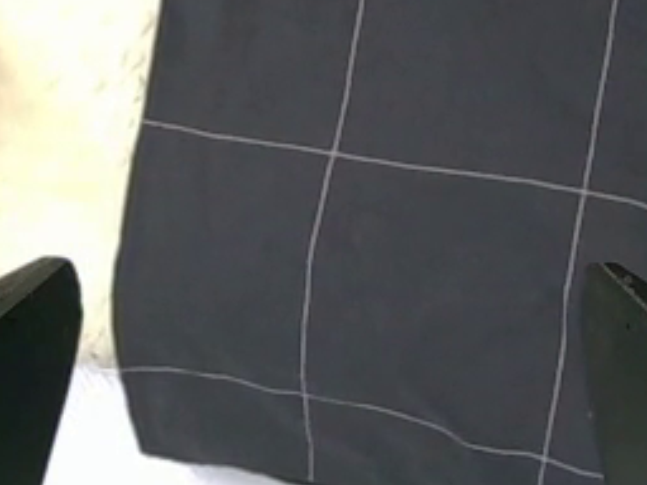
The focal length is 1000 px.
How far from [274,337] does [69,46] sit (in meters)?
0.139

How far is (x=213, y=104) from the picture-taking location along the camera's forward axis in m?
0.382

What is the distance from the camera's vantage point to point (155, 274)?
387 mm

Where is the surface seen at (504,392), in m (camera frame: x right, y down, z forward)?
(0.063, 0.052, 0.350)

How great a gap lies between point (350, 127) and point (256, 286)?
69 mm

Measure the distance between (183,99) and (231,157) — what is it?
30 millimetres

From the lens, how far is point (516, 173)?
0.346 metres

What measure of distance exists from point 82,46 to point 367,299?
0.150 meters

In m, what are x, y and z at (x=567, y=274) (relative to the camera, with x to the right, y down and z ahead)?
(0.084, 0.011, 0.345)

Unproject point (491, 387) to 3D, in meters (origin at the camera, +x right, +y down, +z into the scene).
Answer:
(0.058, 0.051, 0.351)

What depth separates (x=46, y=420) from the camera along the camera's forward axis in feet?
0.459

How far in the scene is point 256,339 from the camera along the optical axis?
375mm

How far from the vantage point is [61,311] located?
0.475 feet

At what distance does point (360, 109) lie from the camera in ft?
1.192

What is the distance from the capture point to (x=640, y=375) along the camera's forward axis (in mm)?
117

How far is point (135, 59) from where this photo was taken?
1.271 ft
